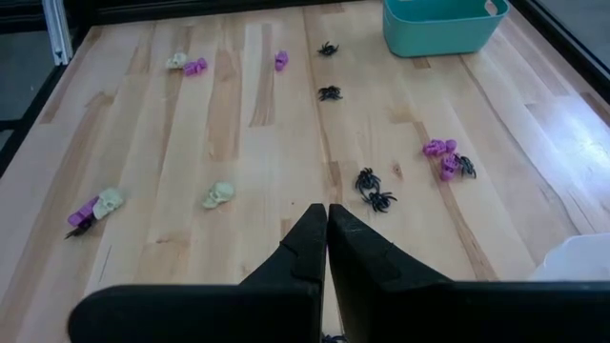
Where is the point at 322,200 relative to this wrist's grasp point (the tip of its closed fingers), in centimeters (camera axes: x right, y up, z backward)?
(0.9, -1.2, -20.4)

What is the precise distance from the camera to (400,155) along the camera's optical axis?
341mm

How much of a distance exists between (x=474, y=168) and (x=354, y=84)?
182 millimetres

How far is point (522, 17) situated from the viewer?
48.8 cm

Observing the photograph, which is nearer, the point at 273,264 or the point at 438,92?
the point at 273,264

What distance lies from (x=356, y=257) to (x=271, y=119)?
0.326 m

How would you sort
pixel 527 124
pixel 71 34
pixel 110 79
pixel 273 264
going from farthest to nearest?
pixel 71 34, pixel 110 79, pixel 527 124, pixel 273 264

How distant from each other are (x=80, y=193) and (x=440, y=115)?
1.371 feet

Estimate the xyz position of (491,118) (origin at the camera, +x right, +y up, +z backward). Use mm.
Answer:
(223, 61, -366)

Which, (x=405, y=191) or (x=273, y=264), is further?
(x=405, y=191)

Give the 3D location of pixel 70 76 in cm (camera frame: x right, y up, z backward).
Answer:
(-34.6, 13.8, -45.6)

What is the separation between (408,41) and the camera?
0.416 meters

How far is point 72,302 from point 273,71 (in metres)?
0.344

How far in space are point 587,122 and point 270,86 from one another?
0.383 m

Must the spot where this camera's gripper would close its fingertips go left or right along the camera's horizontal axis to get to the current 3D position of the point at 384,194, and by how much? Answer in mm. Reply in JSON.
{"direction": "right", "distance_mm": 71}

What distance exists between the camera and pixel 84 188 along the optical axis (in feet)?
1.104

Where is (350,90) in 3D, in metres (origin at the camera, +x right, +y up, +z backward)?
(0.061, 0.105, -0.408)

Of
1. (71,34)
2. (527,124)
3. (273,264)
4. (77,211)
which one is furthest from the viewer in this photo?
(71,34)

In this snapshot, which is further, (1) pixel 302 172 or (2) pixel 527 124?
(2) pixel 527 124

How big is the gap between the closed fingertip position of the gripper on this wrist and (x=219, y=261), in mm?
203

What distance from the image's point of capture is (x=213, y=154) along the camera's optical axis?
0.355 metres

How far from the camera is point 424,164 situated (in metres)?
0.332

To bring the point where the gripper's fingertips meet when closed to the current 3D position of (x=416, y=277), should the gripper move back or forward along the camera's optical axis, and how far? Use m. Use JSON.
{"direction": "back", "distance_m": 0.048}

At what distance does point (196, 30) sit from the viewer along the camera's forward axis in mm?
512

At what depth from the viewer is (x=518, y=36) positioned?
45.8cm

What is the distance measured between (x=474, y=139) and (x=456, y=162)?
2.05 inches

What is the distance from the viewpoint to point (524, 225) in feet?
0.941
